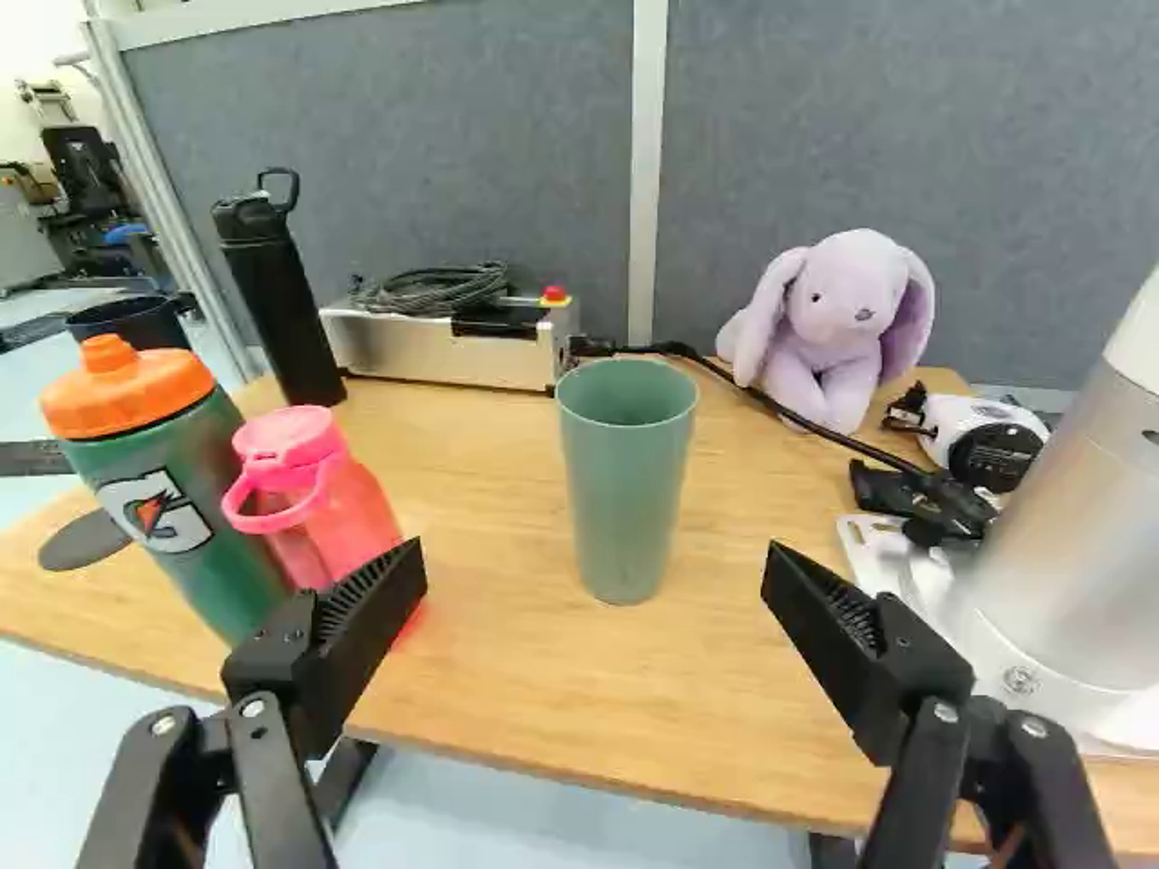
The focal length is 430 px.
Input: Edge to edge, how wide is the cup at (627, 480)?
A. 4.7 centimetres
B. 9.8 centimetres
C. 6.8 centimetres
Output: C
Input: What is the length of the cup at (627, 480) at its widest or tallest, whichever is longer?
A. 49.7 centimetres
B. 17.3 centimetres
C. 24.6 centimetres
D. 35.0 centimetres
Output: B
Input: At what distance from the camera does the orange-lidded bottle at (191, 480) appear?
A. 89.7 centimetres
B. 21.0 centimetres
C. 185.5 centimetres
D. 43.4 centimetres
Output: B
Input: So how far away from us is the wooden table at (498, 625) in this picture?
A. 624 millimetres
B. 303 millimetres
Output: B
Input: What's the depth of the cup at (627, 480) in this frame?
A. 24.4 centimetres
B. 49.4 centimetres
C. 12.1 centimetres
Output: A
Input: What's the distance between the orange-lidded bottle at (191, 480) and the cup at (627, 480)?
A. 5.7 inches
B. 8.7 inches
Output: B
